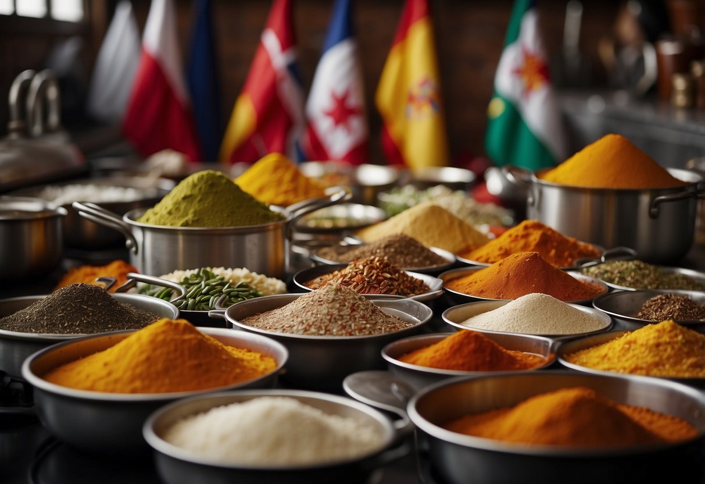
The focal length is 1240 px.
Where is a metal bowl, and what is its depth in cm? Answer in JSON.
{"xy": [119, 410], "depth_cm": 92.9}
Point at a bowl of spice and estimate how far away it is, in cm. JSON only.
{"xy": [140, 378], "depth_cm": 97.9}
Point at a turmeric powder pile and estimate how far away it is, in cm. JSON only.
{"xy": [573, 423], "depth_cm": 90.5}
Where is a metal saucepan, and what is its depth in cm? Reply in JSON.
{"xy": [210, 242], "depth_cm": 138.4}
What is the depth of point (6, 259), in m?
1.473
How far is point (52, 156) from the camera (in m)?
1.969
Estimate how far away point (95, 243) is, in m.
1.729
